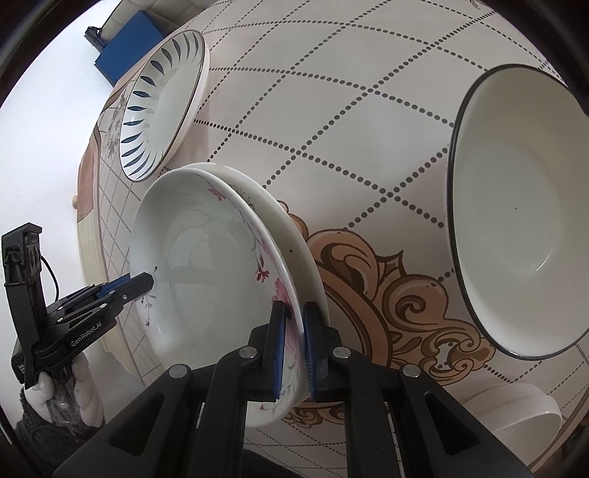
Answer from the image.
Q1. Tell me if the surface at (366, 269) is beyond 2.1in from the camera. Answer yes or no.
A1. Yes

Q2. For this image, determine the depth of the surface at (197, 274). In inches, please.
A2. Approx. 7.2in

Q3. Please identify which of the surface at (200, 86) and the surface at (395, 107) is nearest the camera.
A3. The surface at (395, 107)

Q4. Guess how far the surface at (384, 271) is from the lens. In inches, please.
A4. Approx. 5.0in

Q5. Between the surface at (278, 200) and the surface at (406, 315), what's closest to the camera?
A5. The surface at (406, 315)

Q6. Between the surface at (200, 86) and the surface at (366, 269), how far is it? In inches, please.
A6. Approx. 7.3in

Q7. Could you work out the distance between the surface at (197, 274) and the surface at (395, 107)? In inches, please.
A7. Approx. 7.6in

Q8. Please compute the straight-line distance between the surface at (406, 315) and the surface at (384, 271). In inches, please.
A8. Approx. 1.3in

